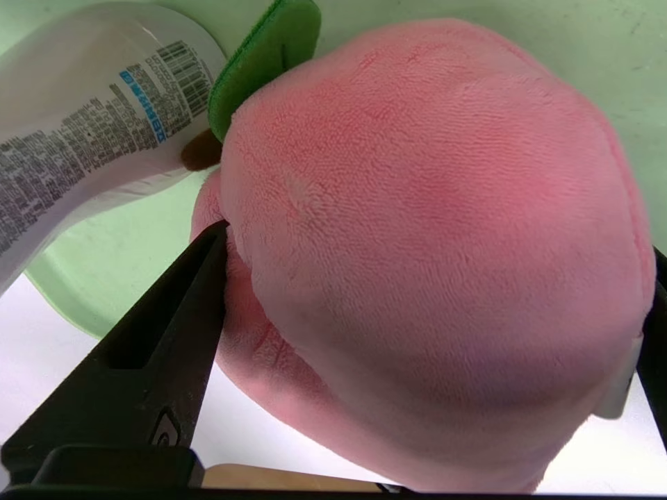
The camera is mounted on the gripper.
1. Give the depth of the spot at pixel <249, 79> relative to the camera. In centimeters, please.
9.9 cm
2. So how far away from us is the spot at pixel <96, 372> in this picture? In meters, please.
0.074 m
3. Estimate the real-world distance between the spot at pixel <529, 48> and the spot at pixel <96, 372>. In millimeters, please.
123 mm
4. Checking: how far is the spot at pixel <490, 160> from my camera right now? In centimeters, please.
7.2 cm
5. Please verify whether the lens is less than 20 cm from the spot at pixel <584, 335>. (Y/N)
Y
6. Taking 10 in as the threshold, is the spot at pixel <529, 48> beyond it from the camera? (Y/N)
N
